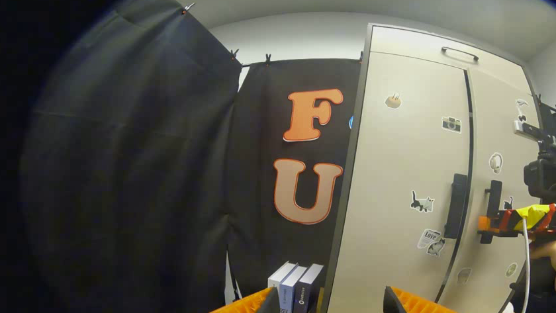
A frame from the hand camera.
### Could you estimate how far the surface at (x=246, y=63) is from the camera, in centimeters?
126.4 cm

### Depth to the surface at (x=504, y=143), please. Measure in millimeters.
271 mm

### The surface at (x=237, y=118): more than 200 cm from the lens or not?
No

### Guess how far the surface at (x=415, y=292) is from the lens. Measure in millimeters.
291 mm

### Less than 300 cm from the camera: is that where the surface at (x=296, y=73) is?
Yes

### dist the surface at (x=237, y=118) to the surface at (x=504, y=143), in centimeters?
116.8 cm

